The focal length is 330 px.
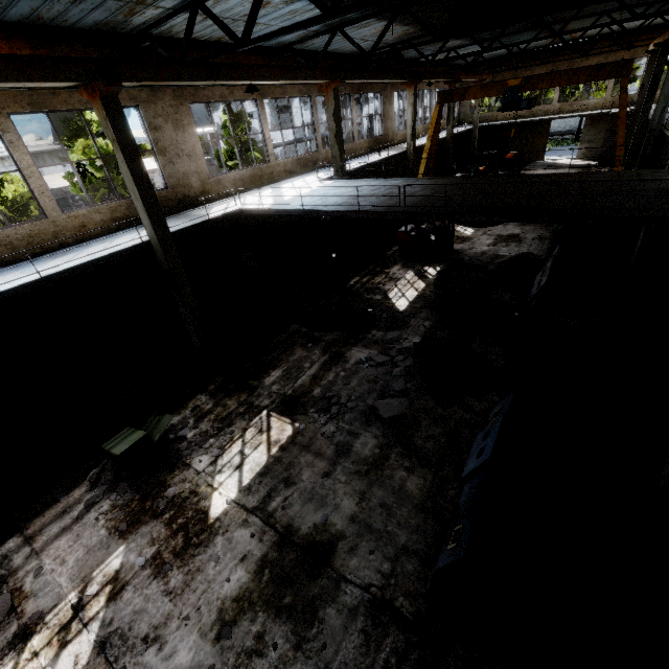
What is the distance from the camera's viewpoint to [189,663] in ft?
16.1

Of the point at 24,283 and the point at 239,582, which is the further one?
the point at 24,283

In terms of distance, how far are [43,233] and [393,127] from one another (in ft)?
79.4

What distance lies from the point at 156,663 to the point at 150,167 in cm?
3763

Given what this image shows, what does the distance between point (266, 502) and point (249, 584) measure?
4.75ft

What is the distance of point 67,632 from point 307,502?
426 cm

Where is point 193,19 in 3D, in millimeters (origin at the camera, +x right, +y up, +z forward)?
(-3931, 8811, 9352)

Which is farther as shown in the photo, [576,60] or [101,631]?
[576,60]

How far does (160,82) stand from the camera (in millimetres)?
8938

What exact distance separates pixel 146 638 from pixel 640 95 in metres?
41.4

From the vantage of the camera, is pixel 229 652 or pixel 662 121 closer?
pixel 229 652

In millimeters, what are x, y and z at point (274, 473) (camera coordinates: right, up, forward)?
(-1335, -3076, 7430)

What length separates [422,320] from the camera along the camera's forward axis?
1195 centimetres

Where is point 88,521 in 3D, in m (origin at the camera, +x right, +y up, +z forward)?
(-5.16, -3.91, 7.01)

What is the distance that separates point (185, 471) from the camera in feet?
25.4

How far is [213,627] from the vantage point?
17.1 feet

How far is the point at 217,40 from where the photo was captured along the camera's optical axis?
1292 cm

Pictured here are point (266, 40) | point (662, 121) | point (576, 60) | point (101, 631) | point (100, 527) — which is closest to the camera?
point (101, 631)

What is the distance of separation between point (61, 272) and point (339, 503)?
8773 mm

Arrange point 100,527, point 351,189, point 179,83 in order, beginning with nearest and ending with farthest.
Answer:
point 100,527
point 179,83
point 351,189

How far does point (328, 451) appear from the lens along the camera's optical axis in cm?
774

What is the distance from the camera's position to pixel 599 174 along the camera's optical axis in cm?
995

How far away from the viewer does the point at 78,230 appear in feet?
35.0
